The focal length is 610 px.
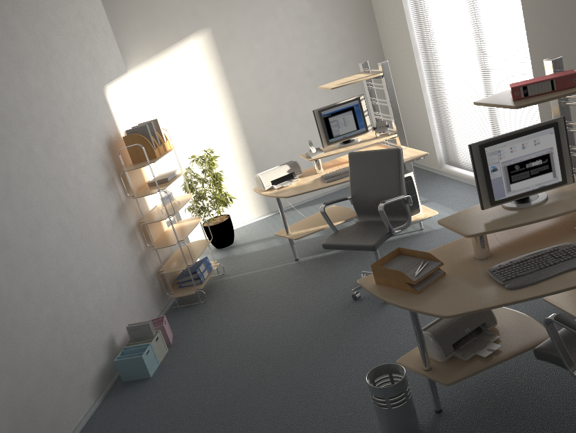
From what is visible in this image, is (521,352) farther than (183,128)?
No

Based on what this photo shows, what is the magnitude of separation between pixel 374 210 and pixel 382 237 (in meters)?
0.47

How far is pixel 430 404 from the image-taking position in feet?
11.2

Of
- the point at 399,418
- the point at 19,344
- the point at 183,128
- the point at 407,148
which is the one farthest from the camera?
the point at 183,128

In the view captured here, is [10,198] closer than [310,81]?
Yes

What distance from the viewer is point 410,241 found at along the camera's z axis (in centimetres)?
560

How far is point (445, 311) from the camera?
9.41 feet

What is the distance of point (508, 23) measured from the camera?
16.9 ft

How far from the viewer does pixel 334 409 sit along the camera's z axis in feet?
11.9

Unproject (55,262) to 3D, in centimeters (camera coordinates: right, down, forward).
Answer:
(-167, 33, 438)

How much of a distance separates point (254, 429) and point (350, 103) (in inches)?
130

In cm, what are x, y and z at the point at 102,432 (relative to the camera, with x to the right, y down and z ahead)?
(-125, 146, 411)

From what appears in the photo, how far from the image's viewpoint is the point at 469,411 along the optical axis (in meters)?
3.27

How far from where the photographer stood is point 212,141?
23.6 ft

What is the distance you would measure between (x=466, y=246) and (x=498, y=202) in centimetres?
31

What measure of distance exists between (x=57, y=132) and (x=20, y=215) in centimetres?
87

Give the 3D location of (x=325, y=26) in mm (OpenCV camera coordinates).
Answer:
(449, -2244, 7245)

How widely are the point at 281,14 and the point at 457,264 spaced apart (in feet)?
15.4

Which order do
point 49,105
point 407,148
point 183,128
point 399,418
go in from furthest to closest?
1. point 183,128
2. point 407,148
3. point 49,105
4. point 399,418

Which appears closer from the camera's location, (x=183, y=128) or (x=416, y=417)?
(x=416, y=417)

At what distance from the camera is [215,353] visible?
4688mm

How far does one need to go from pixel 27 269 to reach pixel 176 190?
3.24 meters

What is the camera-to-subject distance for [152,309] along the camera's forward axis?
18.1 feet
